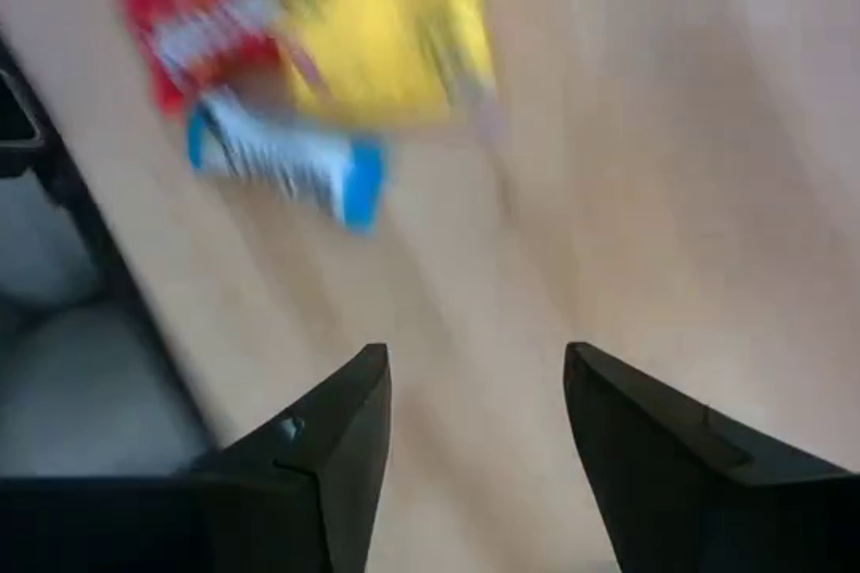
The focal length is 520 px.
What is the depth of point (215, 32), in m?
0.195
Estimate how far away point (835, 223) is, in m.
0.160
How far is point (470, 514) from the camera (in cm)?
23.3
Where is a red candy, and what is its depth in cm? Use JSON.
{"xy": [206, 38], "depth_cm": 19.7}
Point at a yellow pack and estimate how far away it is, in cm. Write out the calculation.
Location: (386, 56)
Edges: (287, 63), (491, 63)
Apparent size = 491 - 287 = 204 px
Physical size ~ 7.3 cm
Depth = focal length * physical size / apparent size = 520 * 7.3 / 204 = 18.6 cm
